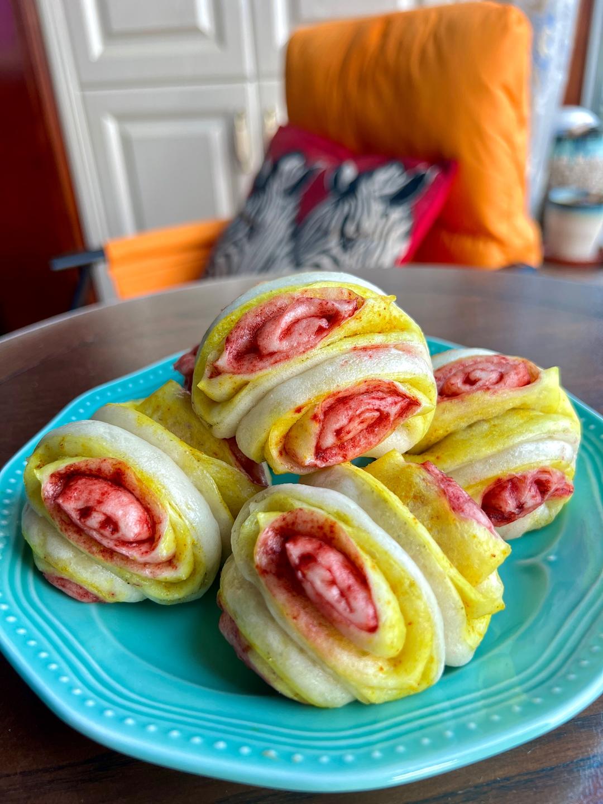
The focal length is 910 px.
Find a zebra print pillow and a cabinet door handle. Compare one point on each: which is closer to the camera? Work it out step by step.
Zebra print pillow: at (330, 210), depth: about 150.5 cm
Cabinet door handle: at (243, 142), depth: about 218.8 cm
Compare the depths: 150.5 < 218.8
Closer to the camera: zebra print pillow
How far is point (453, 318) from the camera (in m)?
1.181
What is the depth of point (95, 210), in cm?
236.7
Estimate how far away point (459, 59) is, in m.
1.492
